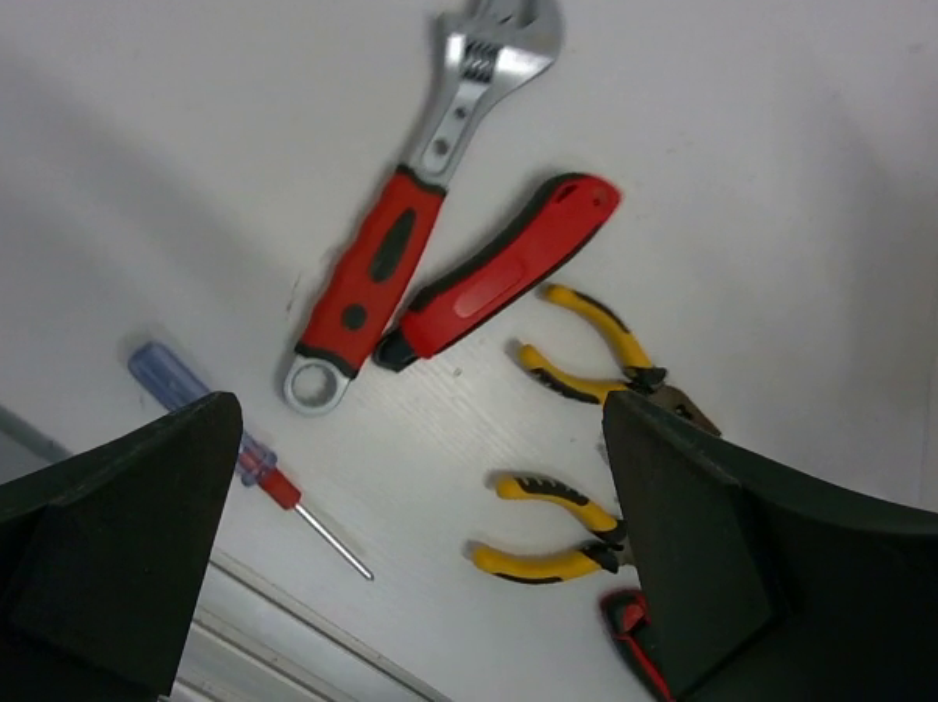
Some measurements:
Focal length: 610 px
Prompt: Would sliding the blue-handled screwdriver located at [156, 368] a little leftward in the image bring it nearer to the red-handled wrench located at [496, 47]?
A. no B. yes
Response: A. no

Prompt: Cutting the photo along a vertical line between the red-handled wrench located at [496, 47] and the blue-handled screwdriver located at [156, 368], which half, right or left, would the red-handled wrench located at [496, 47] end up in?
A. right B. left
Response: A. right

